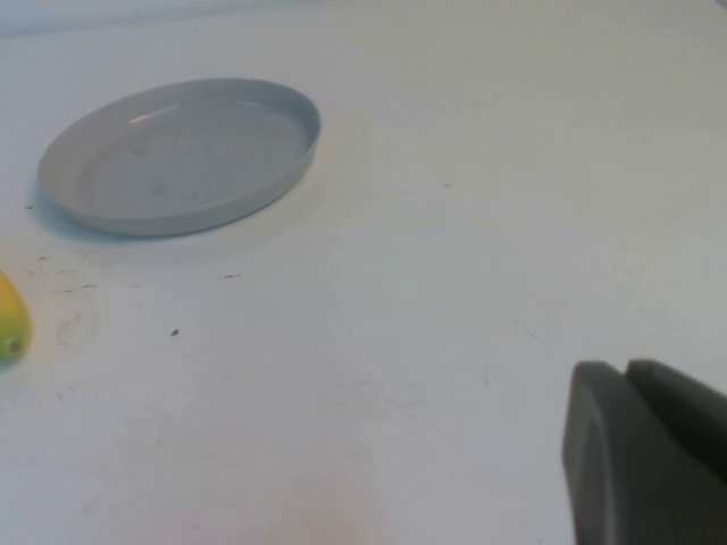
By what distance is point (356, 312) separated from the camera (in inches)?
13.33

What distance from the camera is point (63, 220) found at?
41.0 centimetres

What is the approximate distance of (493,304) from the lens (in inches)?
13.34

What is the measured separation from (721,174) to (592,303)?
0.15 metres

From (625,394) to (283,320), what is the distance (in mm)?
248

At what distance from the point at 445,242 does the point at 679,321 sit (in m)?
0.12

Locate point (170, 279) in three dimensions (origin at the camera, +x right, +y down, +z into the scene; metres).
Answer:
(-0.097, 0.000, 0.364)

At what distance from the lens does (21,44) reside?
0.61 m

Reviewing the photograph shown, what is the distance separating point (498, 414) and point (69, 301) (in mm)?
222

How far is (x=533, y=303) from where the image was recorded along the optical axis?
13.33 inches

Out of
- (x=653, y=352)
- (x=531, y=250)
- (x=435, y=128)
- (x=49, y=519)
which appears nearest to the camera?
(x=49, y=519)

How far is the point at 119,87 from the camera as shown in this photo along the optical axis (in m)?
0.54

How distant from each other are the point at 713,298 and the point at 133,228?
1.006ft

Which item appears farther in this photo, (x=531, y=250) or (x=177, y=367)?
(x=531, y=250)

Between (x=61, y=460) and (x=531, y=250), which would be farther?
(x=531, y=250)

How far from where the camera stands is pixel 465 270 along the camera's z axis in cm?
35.9

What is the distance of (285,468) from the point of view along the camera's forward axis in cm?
27.3

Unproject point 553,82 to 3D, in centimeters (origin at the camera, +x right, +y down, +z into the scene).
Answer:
(15.1, -15.0, 52.1)

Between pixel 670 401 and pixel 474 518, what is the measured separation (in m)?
0.17

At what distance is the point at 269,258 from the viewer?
37.4 cm

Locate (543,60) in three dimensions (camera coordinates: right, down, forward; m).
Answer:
(0.152, -0.176, 0.550)

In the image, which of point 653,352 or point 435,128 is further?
point 435,128

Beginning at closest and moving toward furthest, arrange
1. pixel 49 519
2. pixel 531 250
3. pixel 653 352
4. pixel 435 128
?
pixel 49 519
pixel 653 352
pixel 531 250
pixel 435 128
